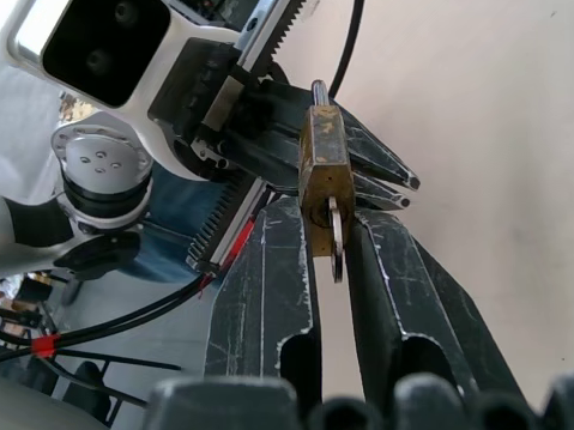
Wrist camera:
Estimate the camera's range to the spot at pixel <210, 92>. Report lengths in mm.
164
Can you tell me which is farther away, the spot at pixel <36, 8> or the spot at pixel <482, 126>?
spot at pixel <482, 126>
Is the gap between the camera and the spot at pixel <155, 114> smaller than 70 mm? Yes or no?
No.
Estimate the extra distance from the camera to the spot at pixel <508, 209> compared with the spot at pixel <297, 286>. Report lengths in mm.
140
